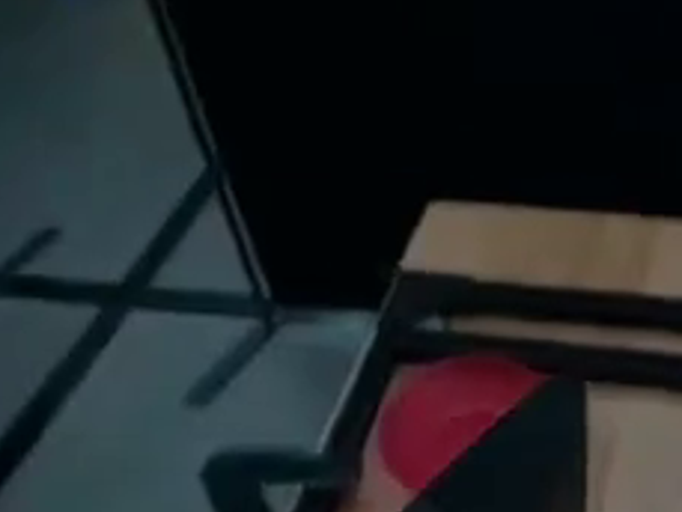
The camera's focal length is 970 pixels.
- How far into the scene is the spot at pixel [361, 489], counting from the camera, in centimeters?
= 68.7
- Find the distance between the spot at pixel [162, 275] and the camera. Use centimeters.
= 248.6
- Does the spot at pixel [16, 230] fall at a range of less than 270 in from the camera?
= yes
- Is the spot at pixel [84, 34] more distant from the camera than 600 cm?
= no
